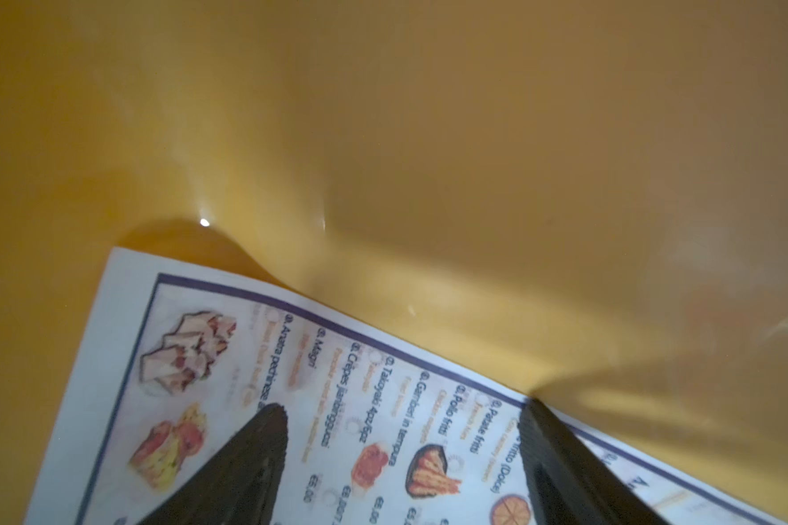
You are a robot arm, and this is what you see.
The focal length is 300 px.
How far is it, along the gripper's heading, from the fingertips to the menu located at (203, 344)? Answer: Still 1.0 centimetres.
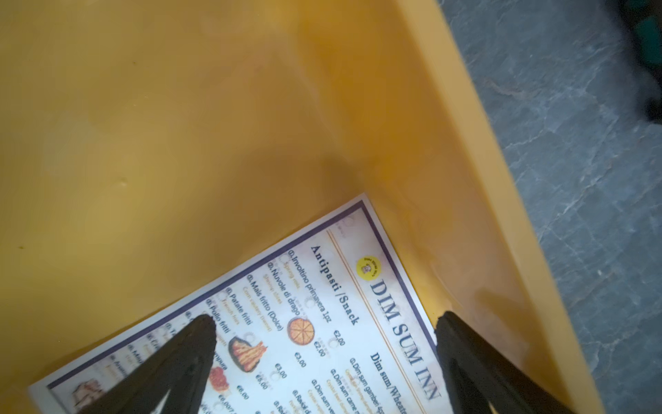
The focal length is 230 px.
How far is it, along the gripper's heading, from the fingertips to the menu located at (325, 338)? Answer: Still 2.2 centimetres.
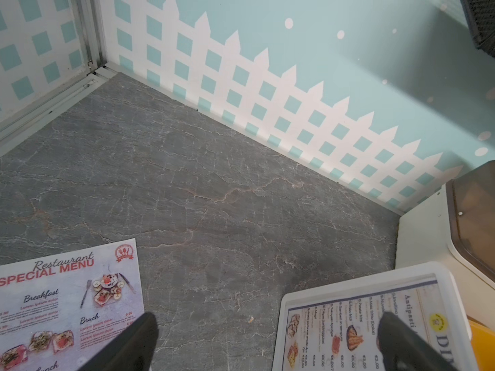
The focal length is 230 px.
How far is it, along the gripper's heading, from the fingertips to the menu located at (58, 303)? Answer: Still 11.0 centimetres.
